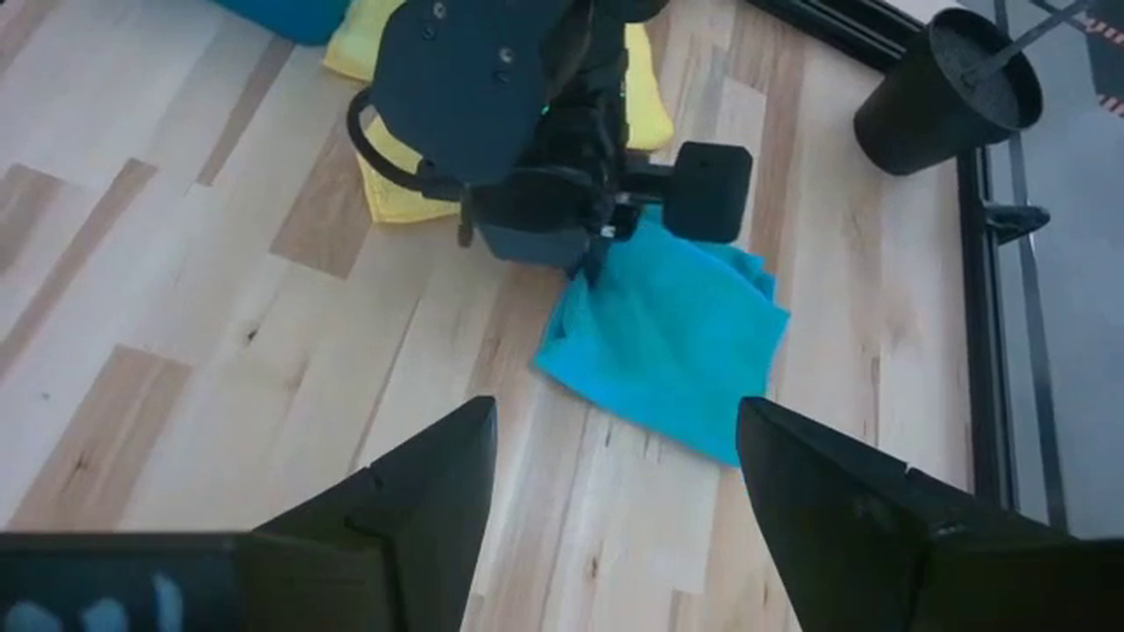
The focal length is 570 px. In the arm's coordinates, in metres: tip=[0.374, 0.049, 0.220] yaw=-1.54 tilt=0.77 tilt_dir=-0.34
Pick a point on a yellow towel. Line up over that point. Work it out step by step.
Yellow towel: pixel (399, 208)
Spot straight below the gripper: (445, 489)
Offset right in the picture ≈ -0.041 m
Offset up in the picture ≈ 0.168 m
Picture right, in the arm's axes = (cos(yaw), sin(yaw)) = (cos(-1.54), sin(-1.54)) = (0.031, -1.000)
Picture up, in the arm's axes = (-sin(yaw), cos(yaw)) = (1.000, 0.031)
Move = offset right · picture right + offset up · picture up = -0.041 · (0.031, -1.000) + 0.168 · (1.000, 0.031) = (0.167, 0.046) m
Target = tip + move = (0.374, 0.049) + (0.167, 0.046) = (0.541, 0.095) m
Distance to move = √(0.167² + 0.046²) = 0.173 m
Lined up already (within 0.02 m)? 0.173 ≥ 0.02, so no
